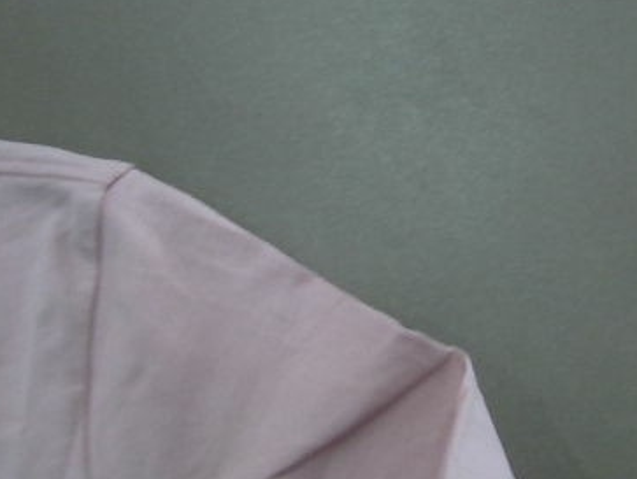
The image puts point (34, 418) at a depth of 0.207 m.
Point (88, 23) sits 0.251 m from the camera.
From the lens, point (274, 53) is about 0.242 m away.
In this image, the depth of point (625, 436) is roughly 0.197 m.
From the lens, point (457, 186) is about 0.223 m away.
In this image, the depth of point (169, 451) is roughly 0.200 m.
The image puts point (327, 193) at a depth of 0.225 m.
